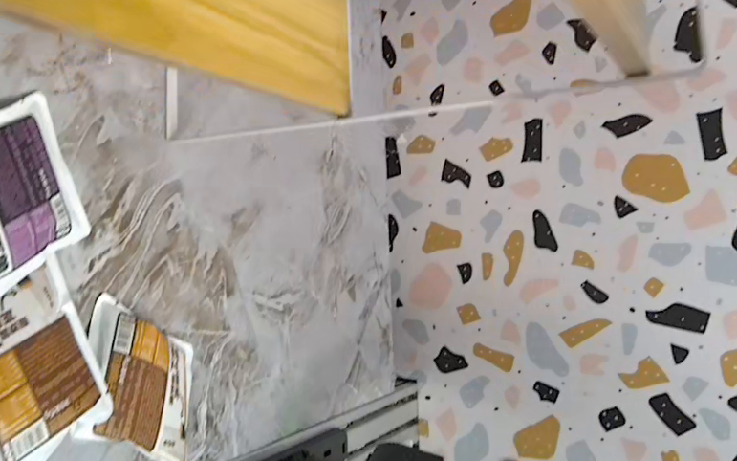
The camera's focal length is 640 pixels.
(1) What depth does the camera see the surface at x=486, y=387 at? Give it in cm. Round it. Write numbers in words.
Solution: eighty-nine centimetres
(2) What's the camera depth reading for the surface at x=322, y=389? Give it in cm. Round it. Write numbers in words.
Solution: seventy-one centimetres
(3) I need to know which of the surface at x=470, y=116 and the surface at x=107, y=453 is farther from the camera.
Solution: the surface at x=470, y=116
